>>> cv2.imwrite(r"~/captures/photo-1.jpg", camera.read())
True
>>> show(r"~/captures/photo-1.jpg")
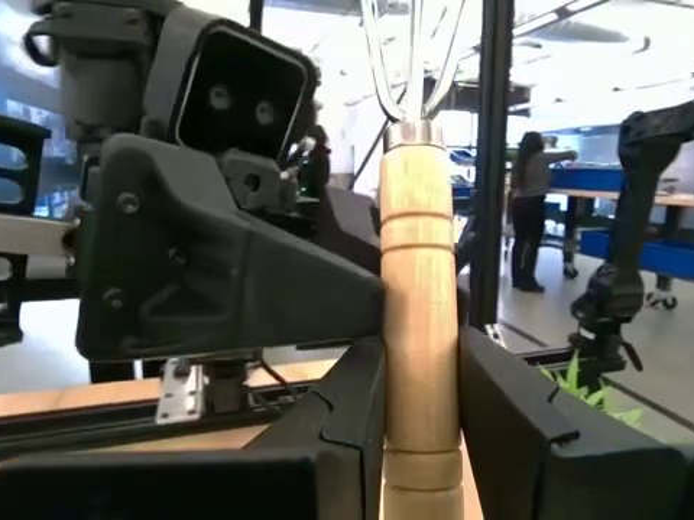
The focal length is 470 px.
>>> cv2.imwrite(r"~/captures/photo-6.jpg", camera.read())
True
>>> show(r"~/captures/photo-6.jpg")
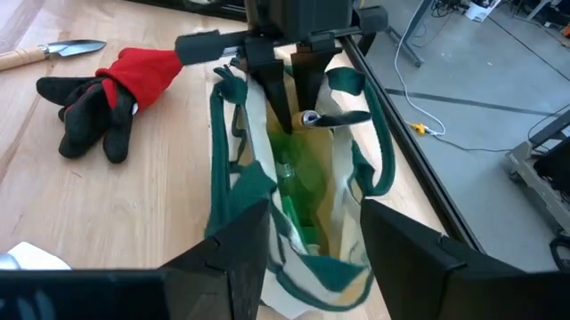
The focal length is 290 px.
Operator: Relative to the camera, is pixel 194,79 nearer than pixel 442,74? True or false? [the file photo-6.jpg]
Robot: true
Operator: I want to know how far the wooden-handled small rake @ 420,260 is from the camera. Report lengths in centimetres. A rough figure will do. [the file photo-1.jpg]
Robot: 10
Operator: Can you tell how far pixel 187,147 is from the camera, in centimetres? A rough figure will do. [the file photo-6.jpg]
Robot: 35
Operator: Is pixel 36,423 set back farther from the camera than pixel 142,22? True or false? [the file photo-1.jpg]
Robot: true
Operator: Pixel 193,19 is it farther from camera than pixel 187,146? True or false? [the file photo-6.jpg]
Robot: true
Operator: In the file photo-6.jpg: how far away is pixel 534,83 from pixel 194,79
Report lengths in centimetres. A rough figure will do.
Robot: 419
